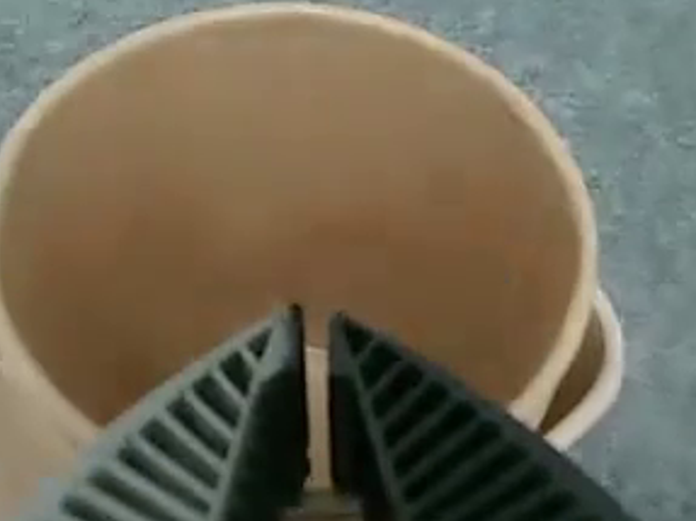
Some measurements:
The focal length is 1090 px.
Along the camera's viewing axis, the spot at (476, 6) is 486 mm out.
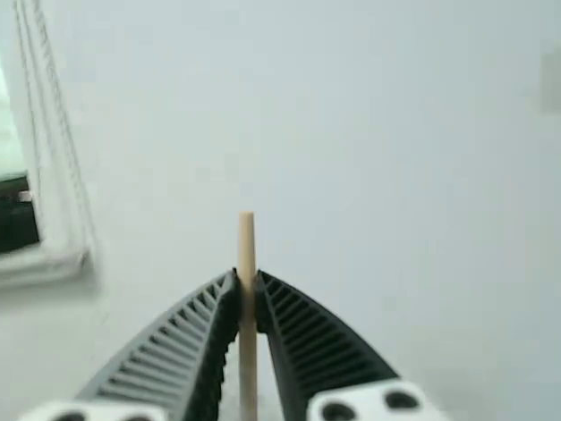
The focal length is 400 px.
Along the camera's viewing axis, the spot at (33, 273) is 515 mm out.
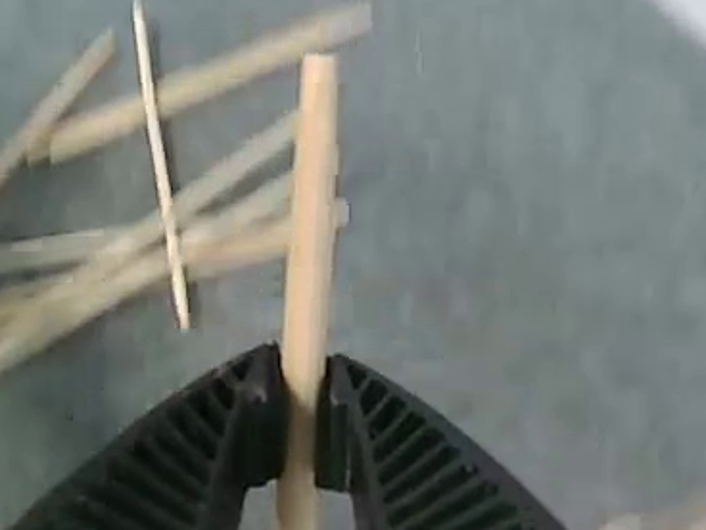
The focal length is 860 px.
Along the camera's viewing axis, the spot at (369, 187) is 446 mm out.
